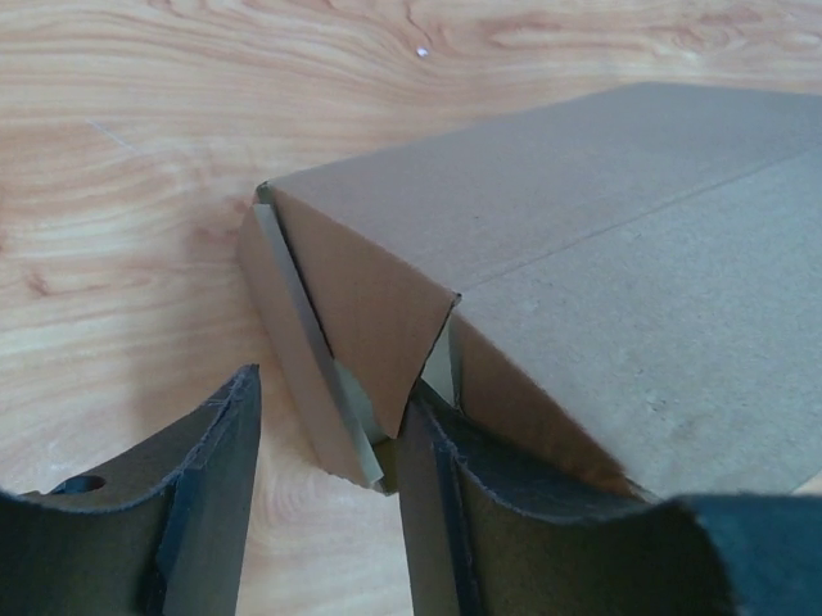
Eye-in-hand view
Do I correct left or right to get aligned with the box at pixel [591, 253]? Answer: right
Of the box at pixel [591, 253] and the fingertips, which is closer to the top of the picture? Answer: the box at pixel [591, 253]
